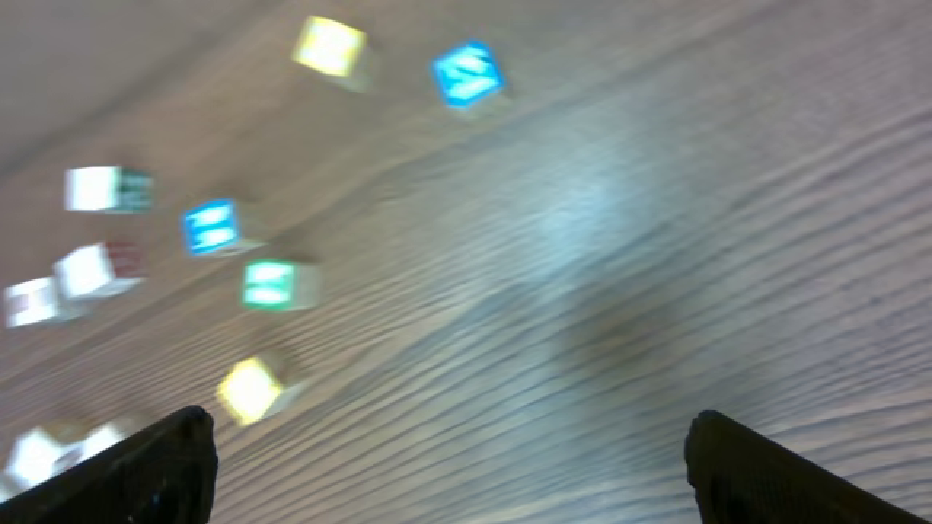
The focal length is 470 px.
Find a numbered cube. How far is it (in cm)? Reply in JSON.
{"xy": [105, 189], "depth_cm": 33.0}
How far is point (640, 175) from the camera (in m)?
0.264
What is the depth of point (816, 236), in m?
0.240
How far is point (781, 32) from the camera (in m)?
0.247
